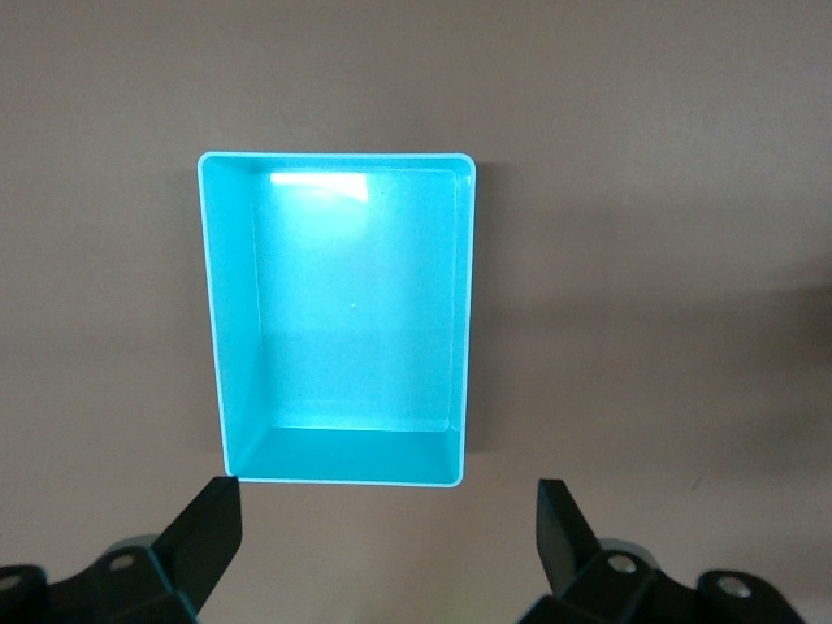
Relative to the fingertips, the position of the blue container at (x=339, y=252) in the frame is higher.
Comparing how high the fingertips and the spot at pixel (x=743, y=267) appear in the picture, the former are lower.
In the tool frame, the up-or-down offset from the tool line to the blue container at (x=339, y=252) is 9.9 cm up.
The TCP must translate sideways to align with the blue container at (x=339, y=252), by 7.8 cm left.
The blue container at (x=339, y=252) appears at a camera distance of 55.4 cm.
